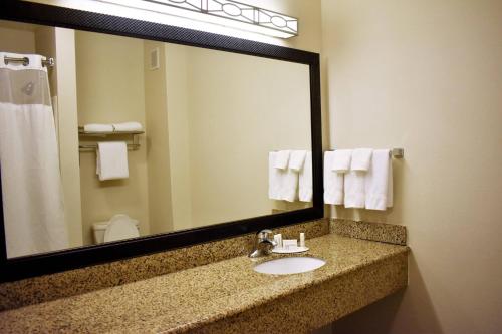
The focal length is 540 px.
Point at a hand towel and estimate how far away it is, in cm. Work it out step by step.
Position in the image: (380, 182)
Opposite edges: (377, 209), (382, 149)
Span in pixels = sqrt((382 - 377)**2 + (209 - 149)**2) = 60 px
True span ~ 34.7 cm
Distance from the camera = focal length * true span / span in pixels = 540 * 34.7 / 60 = 312.3 cm
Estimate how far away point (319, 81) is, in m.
3.462
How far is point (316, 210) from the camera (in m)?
3.452
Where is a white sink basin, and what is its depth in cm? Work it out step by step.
Position in the image: (289, 265)
Opposite edges: (254, 269), (325, 262)
Span in pixels = sqrt((325 - 254)**2 + (269 - 262)**2) = 71 px
True span ~ 40.3 cm
Distance from the camera = focal length * true span / span in pixels = 540 * 40.3 / 71 = 306.5 cm
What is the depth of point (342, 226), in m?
3.445
